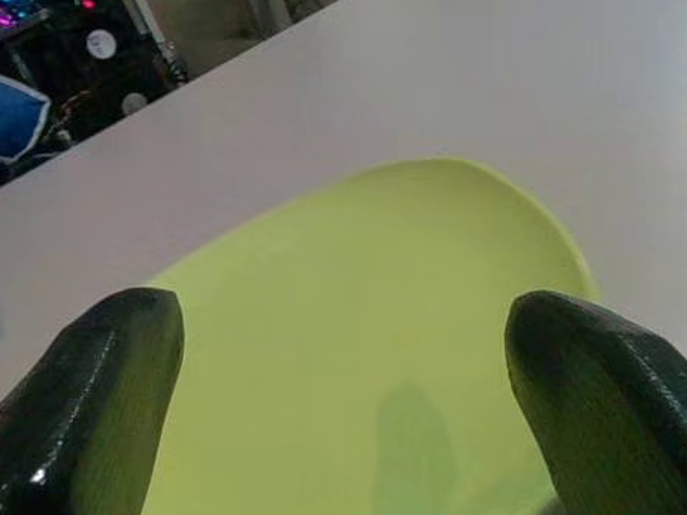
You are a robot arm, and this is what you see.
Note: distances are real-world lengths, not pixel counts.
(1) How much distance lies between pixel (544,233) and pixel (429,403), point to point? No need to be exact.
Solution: 8 cm
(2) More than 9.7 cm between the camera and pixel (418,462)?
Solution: yes
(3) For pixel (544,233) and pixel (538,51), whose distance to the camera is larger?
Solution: pixel (538,51)
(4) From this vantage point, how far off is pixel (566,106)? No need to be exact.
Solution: 32 cm
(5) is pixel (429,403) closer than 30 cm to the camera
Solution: yes
